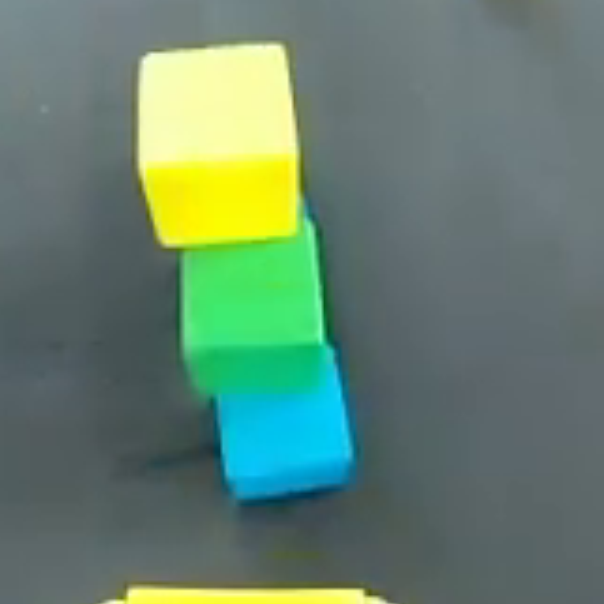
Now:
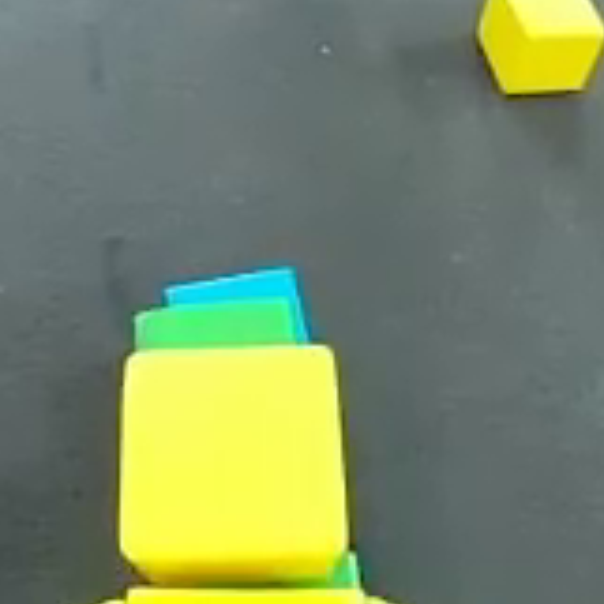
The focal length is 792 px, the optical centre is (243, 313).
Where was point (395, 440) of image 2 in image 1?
[366, 227]
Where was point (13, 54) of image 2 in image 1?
out of view
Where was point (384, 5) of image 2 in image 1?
out of view
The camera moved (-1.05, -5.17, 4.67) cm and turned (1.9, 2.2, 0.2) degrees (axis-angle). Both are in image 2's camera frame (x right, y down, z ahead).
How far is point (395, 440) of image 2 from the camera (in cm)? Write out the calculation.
Same point in image 1: (366, 227)
Lens distortion: small
With the camera's turn undone = (366, 227) rotated by (-1.9, -2.2, -0.2) degrees = (334, 253)
Shift in y = 253 - 440 = -187 px
Pixels from centre = 253 - 313 = -60 px
Depth = (focal length * move down - pixels from centre * move ahead) / shift = (792 * (-5.17) - (-60) * 4.67) / (-187) = (-4094.64 - (-280.2)) / (-187) = -3814.44 / (-187) = 20.4 cm
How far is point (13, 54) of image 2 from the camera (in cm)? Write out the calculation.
Same point in image 1: out of view, so can't triangulate
Depth by eye ~ 26.1 cm
